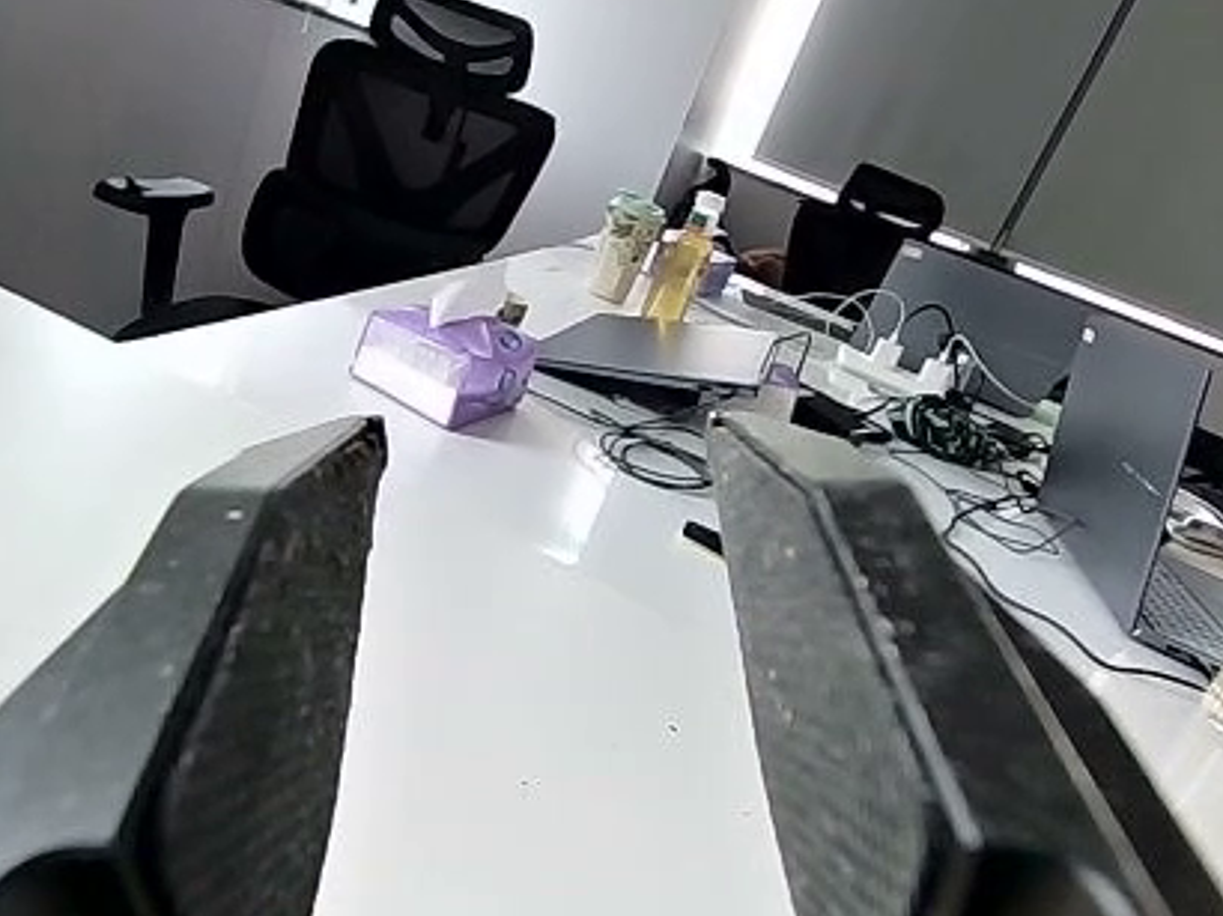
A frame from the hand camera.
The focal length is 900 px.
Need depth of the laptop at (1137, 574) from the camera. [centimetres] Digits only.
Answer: 76.7
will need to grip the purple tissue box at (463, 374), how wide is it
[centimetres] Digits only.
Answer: 7.3
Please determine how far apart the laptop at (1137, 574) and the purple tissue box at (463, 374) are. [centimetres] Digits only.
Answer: 59.6
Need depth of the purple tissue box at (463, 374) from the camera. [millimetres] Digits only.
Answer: 655
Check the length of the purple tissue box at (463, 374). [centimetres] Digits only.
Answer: 13.4
